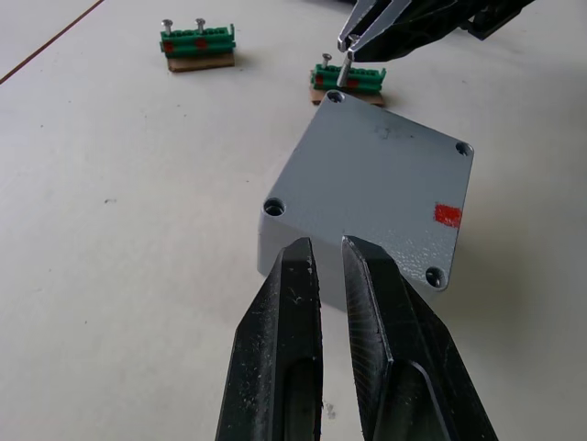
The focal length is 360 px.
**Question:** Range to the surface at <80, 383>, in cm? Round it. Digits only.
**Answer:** 14

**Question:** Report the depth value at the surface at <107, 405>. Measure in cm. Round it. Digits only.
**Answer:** 14

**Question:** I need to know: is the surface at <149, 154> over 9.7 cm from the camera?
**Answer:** yes

